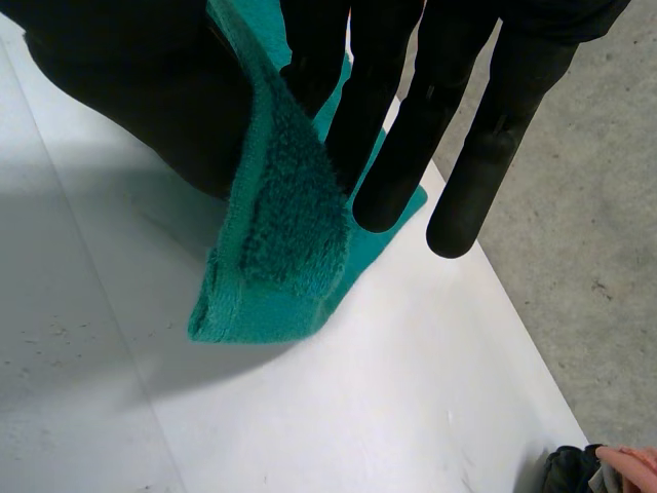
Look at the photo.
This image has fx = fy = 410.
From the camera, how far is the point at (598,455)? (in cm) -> 26.9 cm
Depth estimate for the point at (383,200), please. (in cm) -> 13.3 cm
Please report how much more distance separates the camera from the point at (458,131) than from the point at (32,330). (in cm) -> 48.6 cm
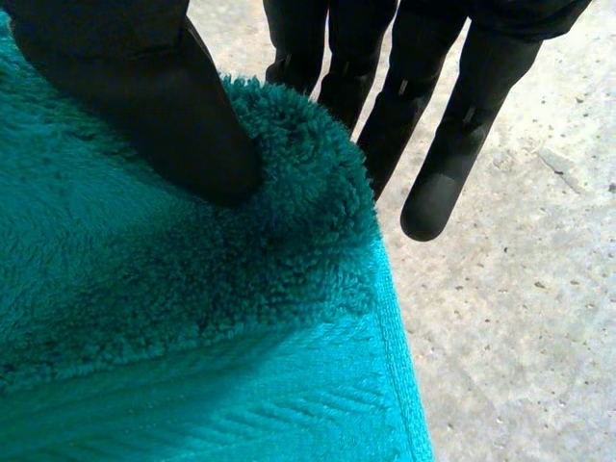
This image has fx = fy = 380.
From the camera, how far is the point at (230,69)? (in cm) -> 55.9 cm
